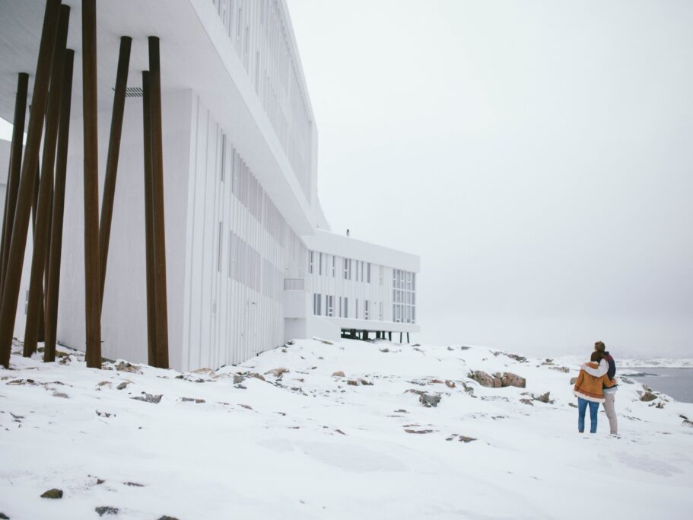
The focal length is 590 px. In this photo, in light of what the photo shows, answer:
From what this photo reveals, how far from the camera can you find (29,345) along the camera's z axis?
10863mm

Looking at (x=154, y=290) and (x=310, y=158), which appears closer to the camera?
(x=154, y=290)

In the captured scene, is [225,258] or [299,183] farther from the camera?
[299,183]

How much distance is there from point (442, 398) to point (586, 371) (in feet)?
12.5

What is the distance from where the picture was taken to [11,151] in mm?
13665

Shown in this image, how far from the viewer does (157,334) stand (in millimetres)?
11659

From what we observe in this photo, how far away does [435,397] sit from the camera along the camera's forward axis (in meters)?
13.0

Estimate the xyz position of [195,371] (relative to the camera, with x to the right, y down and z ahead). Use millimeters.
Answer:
(-3339, 2465, 13085)

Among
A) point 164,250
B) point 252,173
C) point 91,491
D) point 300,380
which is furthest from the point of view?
point 252,173

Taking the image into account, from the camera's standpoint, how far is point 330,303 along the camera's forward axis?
37.7 m

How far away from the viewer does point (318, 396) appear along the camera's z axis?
12.3m

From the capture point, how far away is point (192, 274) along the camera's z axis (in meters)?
13.9

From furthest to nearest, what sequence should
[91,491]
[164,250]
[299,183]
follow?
[299,183], [164,250], [91,491]

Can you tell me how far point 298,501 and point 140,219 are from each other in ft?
37.0

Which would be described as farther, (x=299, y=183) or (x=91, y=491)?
(x=299, y=183)

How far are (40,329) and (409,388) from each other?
8952 millimetres

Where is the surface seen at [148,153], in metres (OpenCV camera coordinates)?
(-4.05, -2.18, 12.10)

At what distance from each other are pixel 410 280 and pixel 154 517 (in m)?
41.5

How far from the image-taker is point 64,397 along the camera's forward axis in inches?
250

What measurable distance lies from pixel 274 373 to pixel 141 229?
16.7 ft

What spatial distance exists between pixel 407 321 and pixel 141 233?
1266 inches

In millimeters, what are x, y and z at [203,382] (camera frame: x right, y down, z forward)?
(-2416, 2072, 9973)

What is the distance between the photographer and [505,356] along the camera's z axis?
2952 centimetres
